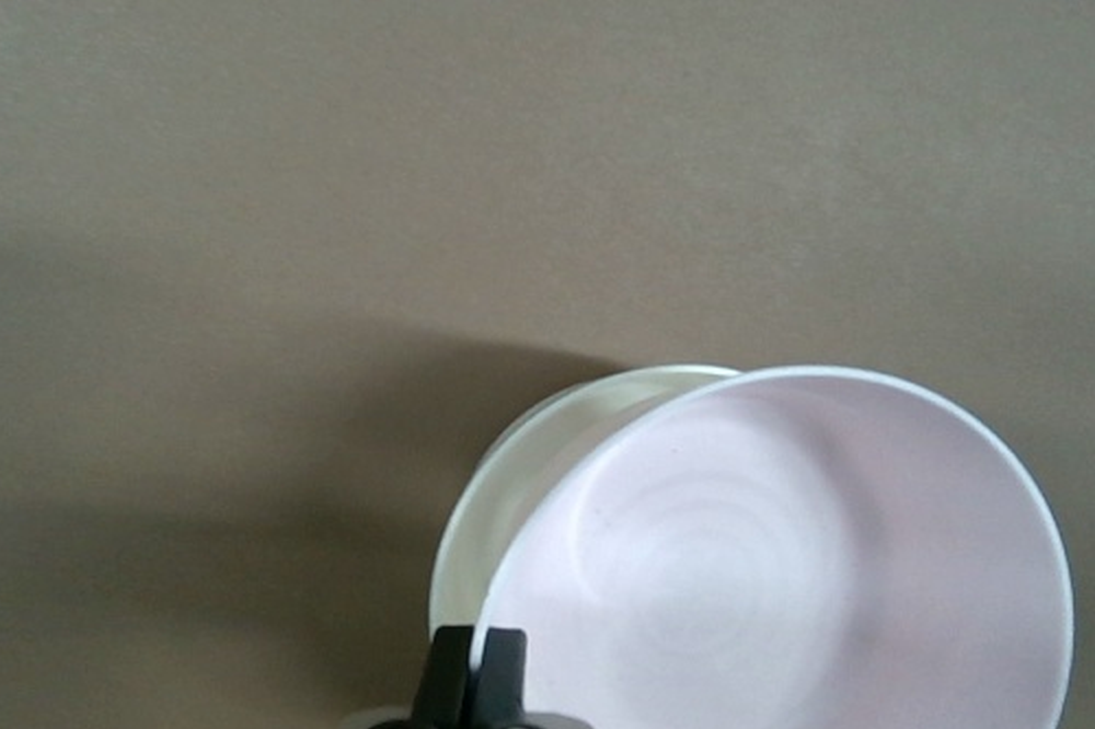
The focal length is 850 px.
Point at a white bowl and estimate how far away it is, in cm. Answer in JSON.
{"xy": [796, 574], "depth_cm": 19.6}
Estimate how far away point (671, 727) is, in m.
0.200
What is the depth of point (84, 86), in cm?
19.9
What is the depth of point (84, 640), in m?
0.225
